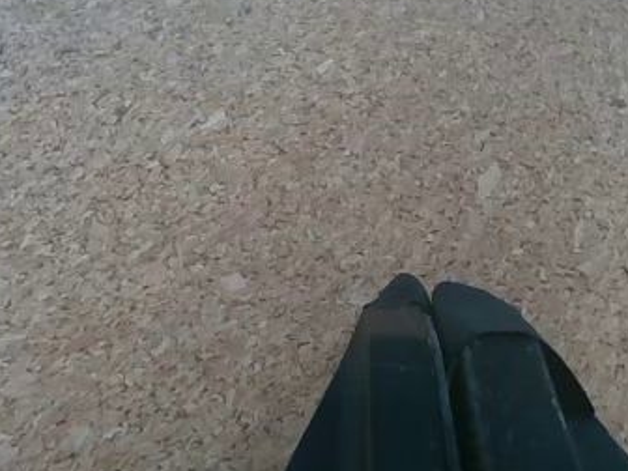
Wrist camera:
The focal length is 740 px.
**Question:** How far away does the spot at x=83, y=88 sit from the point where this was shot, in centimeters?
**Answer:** 13.9 centimeters

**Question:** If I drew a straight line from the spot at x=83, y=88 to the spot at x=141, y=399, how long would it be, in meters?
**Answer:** 0.066 meters

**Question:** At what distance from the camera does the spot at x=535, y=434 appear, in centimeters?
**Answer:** 6.4 centimeters

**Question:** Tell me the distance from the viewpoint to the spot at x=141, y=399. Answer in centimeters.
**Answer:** 9.9 centimeters

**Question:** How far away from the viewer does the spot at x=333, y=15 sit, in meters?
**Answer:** 0.153 meters

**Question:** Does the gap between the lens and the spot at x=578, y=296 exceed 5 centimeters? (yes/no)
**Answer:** Yes

